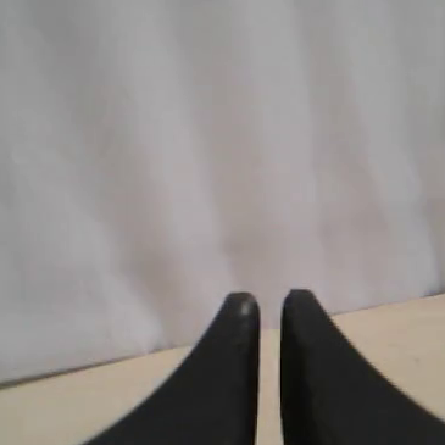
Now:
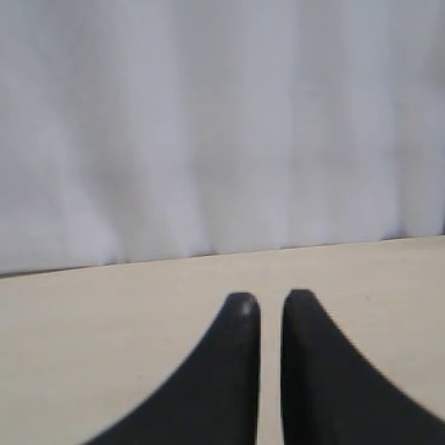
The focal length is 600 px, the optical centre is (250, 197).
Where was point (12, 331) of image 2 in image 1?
[65, 430]
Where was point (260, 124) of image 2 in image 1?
[286, 197]
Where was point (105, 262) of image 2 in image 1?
[150, 350]
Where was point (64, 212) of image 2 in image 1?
[105, 305]
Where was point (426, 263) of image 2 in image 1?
out of view
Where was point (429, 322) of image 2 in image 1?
out of view
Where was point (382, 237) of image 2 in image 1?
[423, 293]
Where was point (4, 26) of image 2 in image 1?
[36, 136]
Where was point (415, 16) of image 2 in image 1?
[423, 76]
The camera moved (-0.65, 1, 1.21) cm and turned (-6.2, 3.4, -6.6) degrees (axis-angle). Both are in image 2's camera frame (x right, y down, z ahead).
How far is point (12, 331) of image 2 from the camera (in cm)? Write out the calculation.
Same point in image 1: (65, 430)
Lens distortion: small
Without the rotation = (65, 430) rotated by (6.2, -3.4, 6.6) degrees = (10, 338)
Disparity in y = 338 - 331 = 7 px, too small to triangulate
Depth ≈ 58.2 cm
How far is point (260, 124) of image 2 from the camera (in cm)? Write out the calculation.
Same point in image 1: (286, 197)
Lens distortion: small
Without the rotation = (286, 197) rotated by (6.2, -3.4, 6.6) degrees = (254, 134)
Disparity in y = 134 - 124 = 10 px
Pixels from centre = 134 - 197 = -63 px
Depth = (focal length * move down - pixels from centre * move ahead) / disparity = (600 * 1 - (-63) * 1.21) / 10 = (600 - (-76.23)) / 10 = 676.23 / 10 = 67.6 cm
